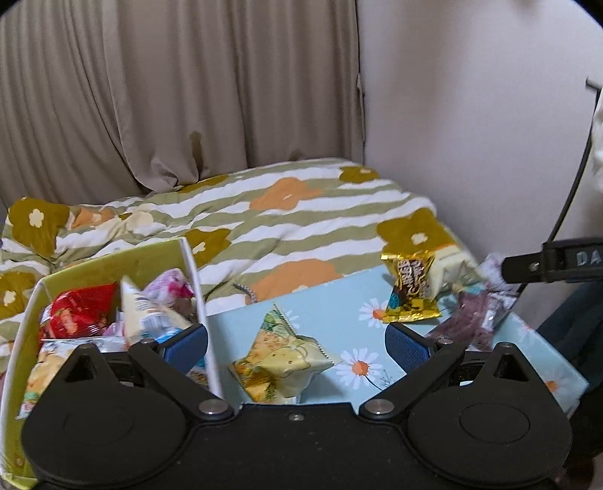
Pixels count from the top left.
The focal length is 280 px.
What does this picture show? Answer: A black two-fingered gripper is in front of a light blue surface with daisies on it, with snack packets lying on it, an open box of packets on the left, and a patterned bedspread and grey-brown curtains behind.
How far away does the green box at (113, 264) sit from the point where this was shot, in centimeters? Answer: 33.0 cm
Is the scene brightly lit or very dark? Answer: Brightly lit.
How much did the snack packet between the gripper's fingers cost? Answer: Can't tell from the photo.
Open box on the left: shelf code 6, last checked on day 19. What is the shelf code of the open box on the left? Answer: The shelf code of the open box is 6.
